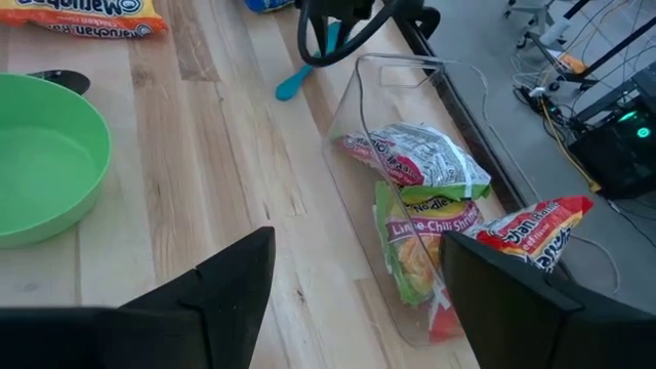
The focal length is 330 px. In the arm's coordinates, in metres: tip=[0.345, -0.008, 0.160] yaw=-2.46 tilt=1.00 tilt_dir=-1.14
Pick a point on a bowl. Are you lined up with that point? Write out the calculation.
Bowl: pixel (55, 141)
Where the gripper would land if it went straight down: (255, 336)
Error right in the picture ~ -0.172 m
Error up in the picture ~ 0.124 m
Picture right, in the arm's axes = (cos(yaw), sin(yaw)) = (cos(-2.46), sin(-2.46)) = (-0.777, -0.630)
Picture up, in the arm's axes = (-sin(yaw), cos(yaw)) = (0.630, -0.777)
Move = error right * picture right + error up * picture up = -0.172 * (-0.777, -0.630) + 0.124 * (0.630, -0.777) = (0.212, 0.012) m
Goal = tip + move = (0.345, -0.008) + (0.212, 0.012) = (0.557, 0.004) m
Length of the move = sqrt(0.212**2 + 0.012**2) = 0.212 m
Lined up (within 0.02 m)? 0.212 >= 0.02, so no
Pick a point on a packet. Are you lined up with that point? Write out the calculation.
Packet: pixel (426, 162)
Where the gripper would land if it went straight down: (255, 336)
Error right in the picture ~ 0.118 m
Error up in the picture ~ 0.136 m
Picture right, in the arm's axes = (cos(yaw), sin(yaw)) = (cos(-2.46), sin(-2.46)) = (-0.777, -0.630)
Picture up, in the arm's axes = (-sin(yaw), cos(yaw)) = (0.630, -0.777)
Move = error right * picture right + error up * picture up = 0.118 * (-0.777, -0.630) + 0.136 * (0.630, -0.777) = (-0.006, -0.180) m
Goal = tip + move = (0.345, -0.008) + (-0.006, -0.180) = (0.339, -0.188) m
Length of the move = sqrt((-0.006)**2 + (-0.180)**2) = 0.180 m
Lined up (within 0.02 m)? 0.180 >= 0.02, so no
